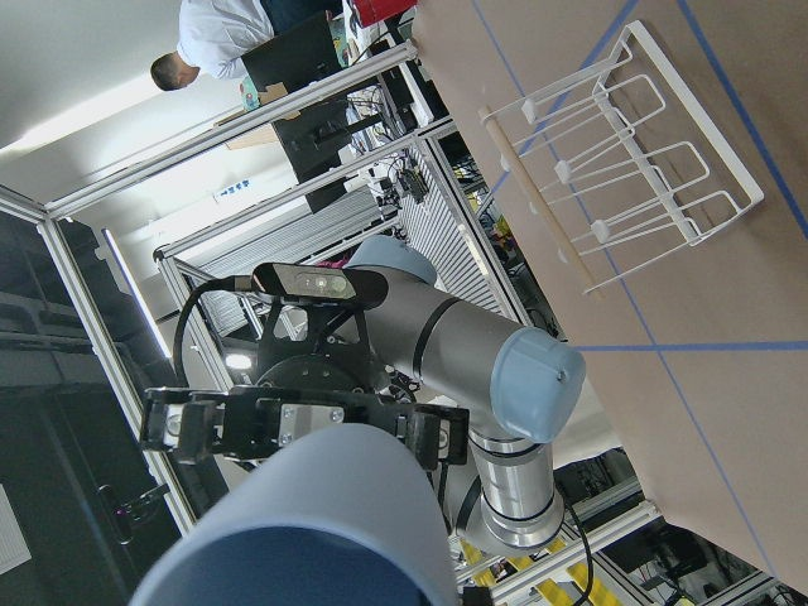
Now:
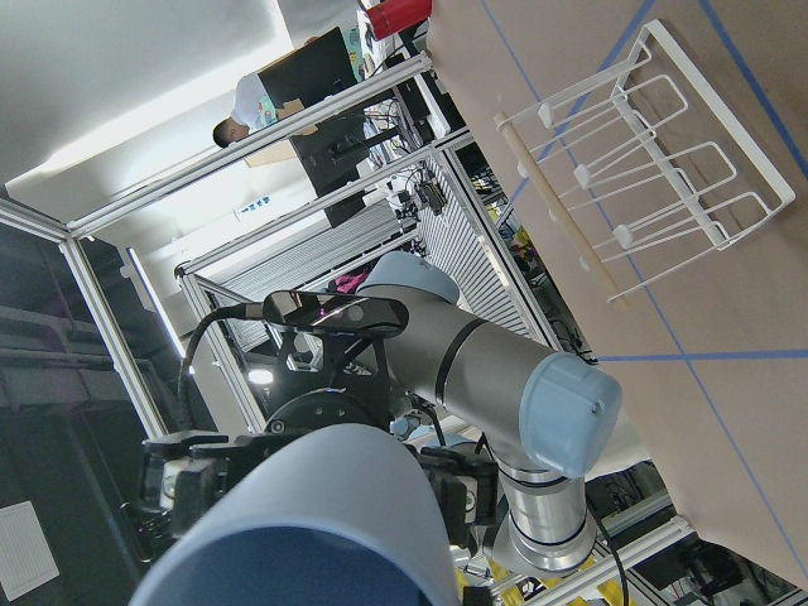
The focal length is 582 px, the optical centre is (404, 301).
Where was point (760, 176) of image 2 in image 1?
[732, 175]
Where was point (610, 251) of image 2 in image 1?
[588, 245]
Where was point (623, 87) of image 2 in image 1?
[604, 85]
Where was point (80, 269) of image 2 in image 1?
[58, 250]
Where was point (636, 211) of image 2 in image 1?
[614, 206]
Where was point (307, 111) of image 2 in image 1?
[291, 97]
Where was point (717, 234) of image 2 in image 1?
[690, 230]
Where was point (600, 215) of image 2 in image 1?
[579, 209]
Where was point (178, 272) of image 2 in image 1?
[157, 255]
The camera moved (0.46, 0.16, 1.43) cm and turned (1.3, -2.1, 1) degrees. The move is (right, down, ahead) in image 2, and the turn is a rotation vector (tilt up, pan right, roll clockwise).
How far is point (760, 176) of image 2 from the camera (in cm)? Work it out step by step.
Match in image 1: (732, 175)
Lens distortion: small
Without the rotation = (732, 175) rotated by (-1.3, 2.1, -1) degrees = (757, 180)
Shift in y = 180 - 176 = 4 px, too small to triangulate
Depth by eye ~ 56.1 cm
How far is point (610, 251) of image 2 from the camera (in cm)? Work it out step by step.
Match in image 1: (588, 245)
Lens distortion: small
Without the rotation = (588, 245) rotated by (-1.3, 2.1, -1) degrees = (610, 254)
Shift in y = 254 - 251 = 3 px, too small to triangulate
Depth by eye ~ 96.1 cm
